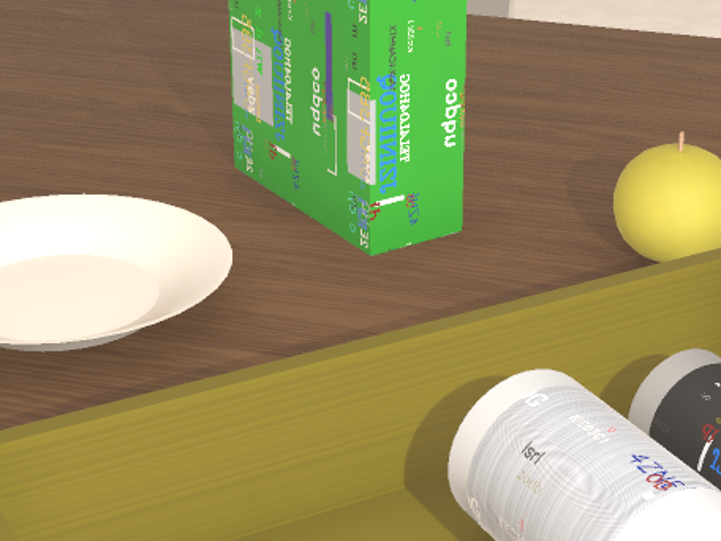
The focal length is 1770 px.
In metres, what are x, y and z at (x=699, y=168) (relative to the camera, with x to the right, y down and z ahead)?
(0.181, -0.054, 0.938)

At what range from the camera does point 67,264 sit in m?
0.964

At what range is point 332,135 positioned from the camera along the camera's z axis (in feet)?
3.226

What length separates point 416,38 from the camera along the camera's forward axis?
3.091 feet

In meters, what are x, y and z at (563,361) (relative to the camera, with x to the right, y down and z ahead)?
(0.090, 0.040, 0.779)

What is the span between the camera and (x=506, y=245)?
3.257 ft

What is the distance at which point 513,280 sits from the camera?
0.952 metres

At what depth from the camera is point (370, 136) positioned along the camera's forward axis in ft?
3.115

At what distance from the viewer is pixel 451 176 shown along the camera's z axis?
3.250 feet

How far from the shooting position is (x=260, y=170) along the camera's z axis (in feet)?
3.507

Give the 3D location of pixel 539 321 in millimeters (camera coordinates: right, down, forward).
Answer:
(78, 22, 763)

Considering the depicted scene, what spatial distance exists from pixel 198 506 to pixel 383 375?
92mm

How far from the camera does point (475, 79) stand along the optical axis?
124.4cm
